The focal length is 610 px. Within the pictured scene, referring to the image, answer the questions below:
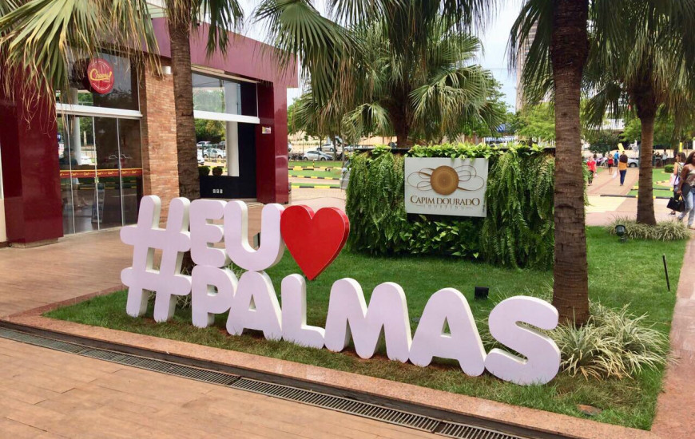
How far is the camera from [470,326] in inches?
188

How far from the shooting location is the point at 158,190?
1428 centimetres

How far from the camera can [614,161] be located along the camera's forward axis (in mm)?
41688

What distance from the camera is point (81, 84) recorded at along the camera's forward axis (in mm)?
12352

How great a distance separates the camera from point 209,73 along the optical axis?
1648cm

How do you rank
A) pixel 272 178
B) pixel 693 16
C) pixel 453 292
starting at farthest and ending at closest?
pixel 272 178, pixel 693 16, pixel 453 292

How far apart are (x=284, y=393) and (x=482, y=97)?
11.8 metres

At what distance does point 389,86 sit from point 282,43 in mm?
8677

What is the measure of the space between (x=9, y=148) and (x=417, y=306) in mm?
8219

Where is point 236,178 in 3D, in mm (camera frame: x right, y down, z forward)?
(-3501, -1292, 19250)

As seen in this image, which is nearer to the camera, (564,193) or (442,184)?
(564,193)

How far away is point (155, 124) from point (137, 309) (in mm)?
8388

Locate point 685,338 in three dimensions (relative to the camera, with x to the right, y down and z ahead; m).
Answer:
(3.20, 1.13, 5.81)

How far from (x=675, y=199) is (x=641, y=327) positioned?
9650mm

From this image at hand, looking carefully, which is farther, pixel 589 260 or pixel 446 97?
pixel 446 97

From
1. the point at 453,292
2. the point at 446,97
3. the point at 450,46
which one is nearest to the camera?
the point at 453,292

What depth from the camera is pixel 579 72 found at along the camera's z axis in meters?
5.42

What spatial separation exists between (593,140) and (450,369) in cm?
1031

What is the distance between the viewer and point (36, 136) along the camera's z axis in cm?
1120

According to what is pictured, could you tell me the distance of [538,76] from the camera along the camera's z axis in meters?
6.68

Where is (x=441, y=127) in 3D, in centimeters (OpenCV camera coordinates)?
(226, -222, 1475)

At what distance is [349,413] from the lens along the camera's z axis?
4.42m

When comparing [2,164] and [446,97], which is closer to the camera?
[2,164]
